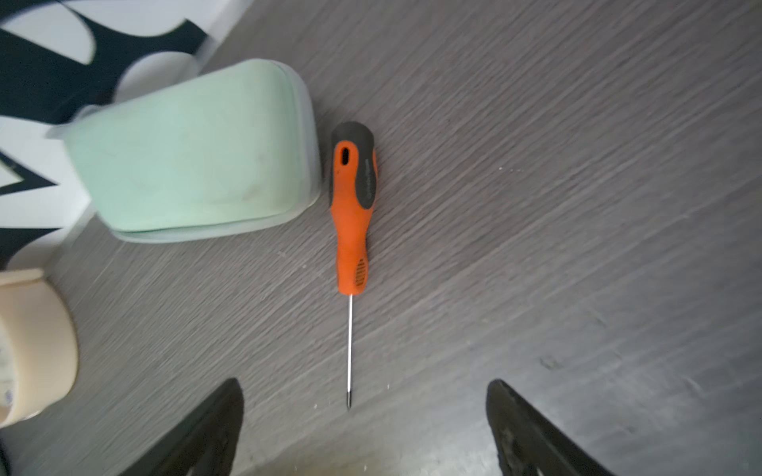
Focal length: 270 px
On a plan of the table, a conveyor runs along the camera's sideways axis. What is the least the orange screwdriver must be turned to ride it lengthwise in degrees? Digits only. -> 89
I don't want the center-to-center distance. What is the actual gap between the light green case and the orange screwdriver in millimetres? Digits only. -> 10
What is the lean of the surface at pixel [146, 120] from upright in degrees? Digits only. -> 87
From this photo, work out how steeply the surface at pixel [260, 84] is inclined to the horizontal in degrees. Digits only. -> 32
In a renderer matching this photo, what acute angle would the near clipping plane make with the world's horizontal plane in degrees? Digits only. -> 17
